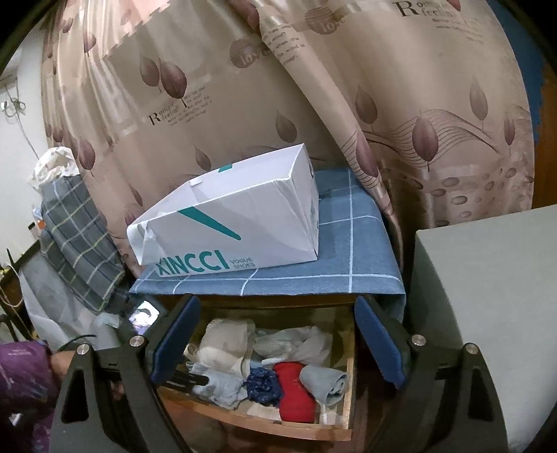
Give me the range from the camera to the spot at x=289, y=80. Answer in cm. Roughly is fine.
~40 cm
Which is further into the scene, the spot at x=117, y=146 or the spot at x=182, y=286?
the spot at x=117, y=146
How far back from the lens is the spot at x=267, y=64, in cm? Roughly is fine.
~38 cm
